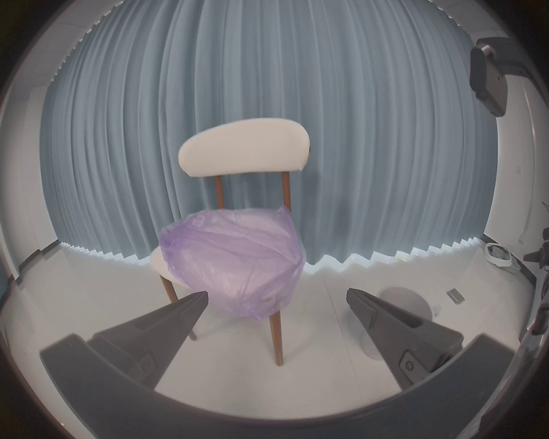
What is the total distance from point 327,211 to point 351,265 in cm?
43.3

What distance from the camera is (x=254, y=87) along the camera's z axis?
1.811 ft

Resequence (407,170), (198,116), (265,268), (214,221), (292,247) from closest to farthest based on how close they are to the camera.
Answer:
(265,268)
(292,247)
(214,221)
(198,116)
(407,170)

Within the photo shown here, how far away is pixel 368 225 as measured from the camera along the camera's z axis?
84.7cm

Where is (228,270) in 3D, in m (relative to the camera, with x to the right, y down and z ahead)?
(-0.067, 0.074, 0.206)

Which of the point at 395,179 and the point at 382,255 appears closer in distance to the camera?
the point at 395,179

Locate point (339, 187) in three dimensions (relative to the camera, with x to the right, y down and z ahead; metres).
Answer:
(0.362, -0.180, 0.777)

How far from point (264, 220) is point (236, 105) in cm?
54.1

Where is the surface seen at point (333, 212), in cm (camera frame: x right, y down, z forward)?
(34.7, -4.2, 84.2)

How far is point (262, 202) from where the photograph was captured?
31.08 inches

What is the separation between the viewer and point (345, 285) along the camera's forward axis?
0.753 metres

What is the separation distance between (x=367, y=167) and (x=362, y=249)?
21.19 inches

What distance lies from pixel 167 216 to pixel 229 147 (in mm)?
630

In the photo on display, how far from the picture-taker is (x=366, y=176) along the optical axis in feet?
2.444

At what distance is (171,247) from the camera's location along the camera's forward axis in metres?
0.259

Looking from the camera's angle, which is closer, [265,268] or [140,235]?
[265,268]

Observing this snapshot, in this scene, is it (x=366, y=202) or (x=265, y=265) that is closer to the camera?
(x=265, y=265)

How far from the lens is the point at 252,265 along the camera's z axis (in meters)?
0.224

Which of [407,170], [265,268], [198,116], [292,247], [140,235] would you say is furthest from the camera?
[140,235]

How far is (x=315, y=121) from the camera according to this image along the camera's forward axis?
0.590m

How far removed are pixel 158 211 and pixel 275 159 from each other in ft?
2.598

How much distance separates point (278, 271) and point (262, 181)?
1.926 feet

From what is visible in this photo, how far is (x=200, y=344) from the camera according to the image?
0.461m
